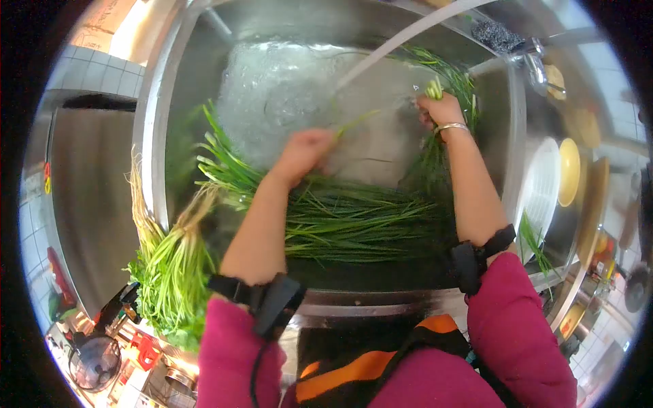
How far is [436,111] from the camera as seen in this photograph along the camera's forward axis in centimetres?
28.5

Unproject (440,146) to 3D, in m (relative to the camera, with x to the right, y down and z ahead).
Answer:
(0.181, -0.124, 0.328)

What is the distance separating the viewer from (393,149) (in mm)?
369

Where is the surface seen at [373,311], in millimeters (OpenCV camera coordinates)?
(52, 144, 287)

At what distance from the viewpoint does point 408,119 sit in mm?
343

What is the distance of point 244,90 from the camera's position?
276 mm

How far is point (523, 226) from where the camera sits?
42.3cm

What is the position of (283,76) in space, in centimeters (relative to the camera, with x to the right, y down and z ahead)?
(-9.1, -22.7, 27.8)

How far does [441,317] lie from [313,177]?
0.292 m

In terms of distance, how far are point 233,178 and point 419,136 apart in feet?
1.140

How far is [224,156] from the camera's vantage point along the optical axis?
304mm

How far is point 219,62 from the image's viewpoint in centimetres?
25.1

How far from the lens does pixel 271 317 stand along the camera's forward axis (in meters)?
0.177

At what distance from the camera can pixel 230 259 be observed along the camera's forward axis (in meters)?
0.218
